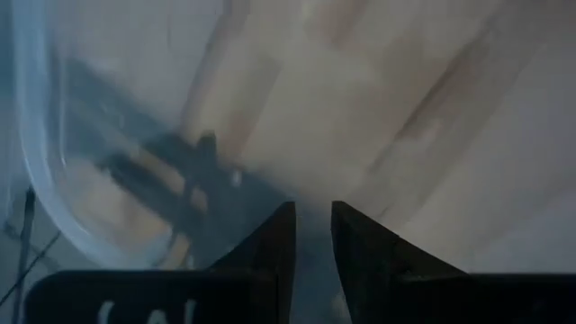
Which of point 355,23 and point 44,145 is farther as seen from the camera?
point 44,145

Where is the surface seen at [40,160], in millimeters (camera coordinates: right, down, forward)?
(-294, -5, 338)

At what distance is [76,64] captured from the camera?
282mm

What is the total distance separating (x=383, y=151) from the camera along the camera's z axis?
0.214 metres

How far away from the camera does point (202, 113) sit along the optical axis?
254 millimetres

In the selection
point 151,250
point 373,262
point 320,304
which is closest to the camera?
point 373,262

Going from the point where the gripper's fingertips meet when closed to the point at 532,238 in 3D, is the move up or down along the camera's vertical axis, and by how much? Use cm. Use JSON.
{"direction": "down", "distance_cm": 3.2}

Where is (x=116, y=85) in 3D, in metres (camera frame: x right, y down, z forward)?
(-0.164, -0.075, 0.274)

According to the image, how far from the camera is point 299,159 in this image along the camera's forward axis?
0.238 meters

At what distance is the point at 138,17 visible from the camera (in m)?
0.244

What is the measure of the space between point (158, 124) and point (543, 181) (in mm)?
305

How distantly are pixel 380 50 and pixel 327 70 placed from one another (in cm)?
3.8

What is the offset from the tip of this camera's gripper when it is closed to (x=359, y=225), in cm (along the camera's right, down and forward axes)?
(1.0, -0.2, -2.7)

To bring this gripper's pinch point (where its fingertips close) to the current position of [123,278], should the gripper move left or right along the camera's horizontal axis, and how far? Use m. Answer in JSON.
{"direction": "left", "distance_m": 0.030}

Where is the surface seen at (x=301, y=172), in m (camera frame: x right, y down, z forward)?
(0.010, 0.006, 0.240)

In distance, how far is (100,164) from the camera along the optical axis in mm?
313

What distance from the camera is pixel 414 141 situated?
0.205 meters

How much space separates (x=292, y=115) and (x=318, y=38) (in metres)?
0.059

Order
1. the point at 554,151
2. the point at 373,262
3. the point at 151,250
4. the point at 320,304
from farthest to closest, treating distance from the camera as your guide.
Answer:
the point at 151,250, the point at 320,304, the point at 554,151, the point at 373,262

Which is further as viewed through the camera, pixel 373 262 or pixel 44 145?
pixel 44 145

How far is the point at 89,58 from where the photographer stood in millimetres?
274

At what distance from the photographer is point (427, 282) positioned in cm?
4.8

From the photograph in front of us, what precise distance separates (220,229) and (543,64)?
27.7 cm

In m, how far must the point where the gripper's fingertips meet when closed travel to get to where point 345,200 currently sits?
0.131

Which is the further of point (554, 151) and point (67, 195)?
point (67, 195)

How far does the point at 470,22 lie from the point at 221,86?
179 millimetres

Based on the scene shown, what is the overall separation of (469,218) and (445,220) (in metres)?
0.016
